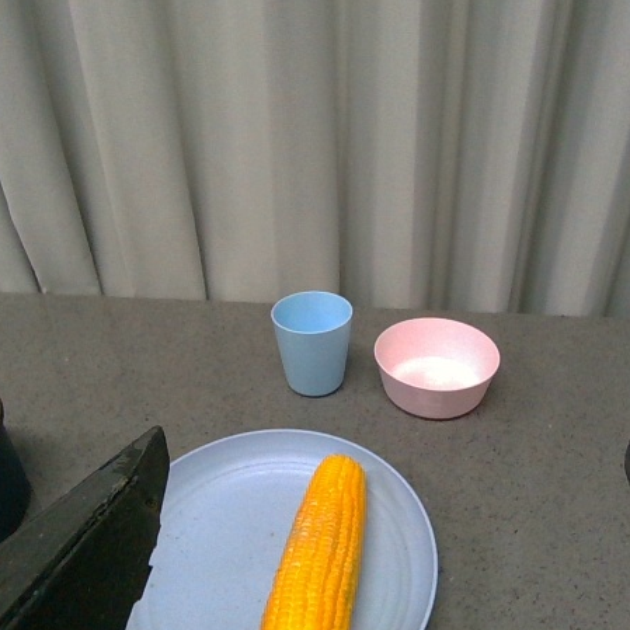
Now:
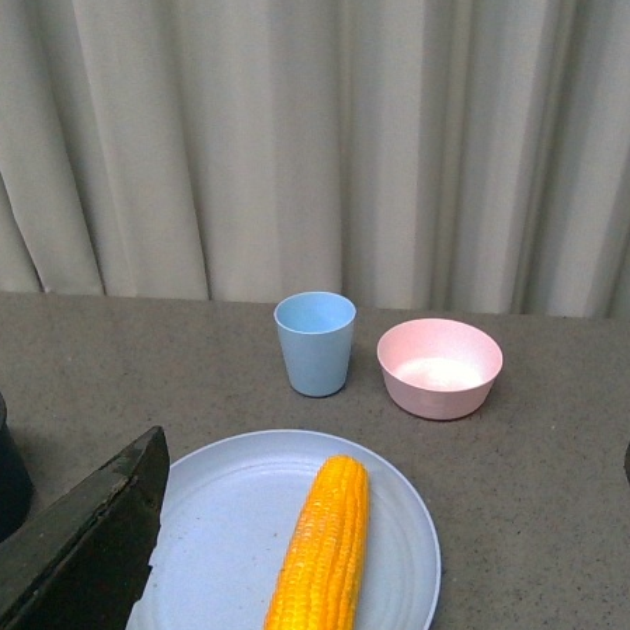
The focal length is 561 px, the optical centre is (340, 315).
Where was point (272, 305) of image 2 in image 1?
[270, 305]
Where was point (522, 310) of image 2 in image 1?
[520, 309]
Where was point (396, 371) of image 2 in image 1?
[393, 370]
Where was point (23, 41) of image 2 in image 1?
[19, 42]
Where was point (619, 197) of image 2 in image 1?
[616, 195]
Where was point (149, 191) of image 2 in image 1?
[146, 191]
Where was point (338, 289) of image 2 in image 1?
[336, 289]
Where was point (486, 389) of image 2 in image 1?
[483, 388]
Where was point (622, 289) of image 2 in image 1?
[619, 288]
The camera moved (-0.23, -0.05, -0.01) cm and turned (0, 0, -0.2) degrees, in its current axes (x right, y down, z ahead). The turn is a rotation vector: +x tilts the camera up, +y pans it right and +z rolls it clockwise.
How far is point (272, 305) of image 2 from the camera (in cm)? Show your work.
Same point in image 1: (270, 305)
Lens distortion: small
Without the rotation = (270, 305) rotated by (0, 0, 0.2) degrees = (270, 305)
Disparity in x = 270 − 272 = -2 px, too small to triangulate
Depth ≈ 71.0 cm
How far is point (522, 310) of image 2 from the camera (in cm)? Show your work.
Same point in image 1: (520, 309)
Lens distortion: small
Without the rotation = (520, 309) rotated by (0, 0, 0.2) degrees = (520, 310)
Disparity in x = 520 − 522 = -2 px, too small to triangulate
Depth ≈ 72.9 cm
